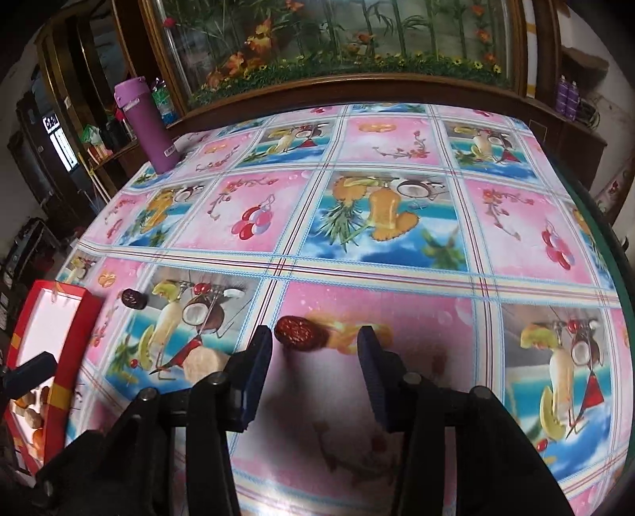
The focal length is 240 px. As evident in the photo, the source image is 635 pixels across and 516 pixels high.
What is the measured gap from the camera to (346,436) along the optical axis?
0.102 m

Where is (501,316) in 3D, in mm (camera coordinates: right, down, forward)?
(119, 31, 120)

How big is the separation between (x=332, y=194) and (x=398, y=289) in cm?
11.7

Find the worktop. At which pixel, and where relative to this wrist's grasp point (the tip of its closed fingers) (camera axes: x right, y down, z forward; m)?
(397,246), offset (0.059, -0.052, 0.041)

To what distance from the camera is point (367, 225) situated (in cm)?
18.9

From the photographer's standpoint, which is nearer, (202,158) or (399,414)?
(399,414)

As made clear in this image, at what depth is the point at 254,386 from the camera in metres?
0.082

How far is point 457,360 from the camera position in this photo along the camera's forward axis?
0.113m

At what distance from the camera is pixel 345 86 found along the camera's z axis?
836 millimetres

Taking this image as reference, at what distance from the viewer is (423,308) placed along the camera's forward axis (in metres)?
0.137

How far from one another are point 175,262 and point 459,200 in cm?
27.3

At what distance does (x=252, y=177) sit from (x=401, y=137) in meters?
0.201

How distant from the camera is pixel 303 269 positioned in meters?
0.173

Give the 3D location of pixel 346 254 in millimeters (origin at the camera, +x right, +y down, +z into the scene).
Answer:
(23, -10, 174)

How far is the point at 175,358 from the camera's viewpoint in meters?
0.145

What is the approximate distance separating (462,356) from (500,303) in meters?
0.048

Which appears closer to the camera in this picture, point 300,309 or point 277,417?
point 277,417

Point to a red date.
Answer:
(299, 332)

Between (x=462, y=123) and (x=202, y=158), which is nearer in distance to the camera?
(x=462, y=123)
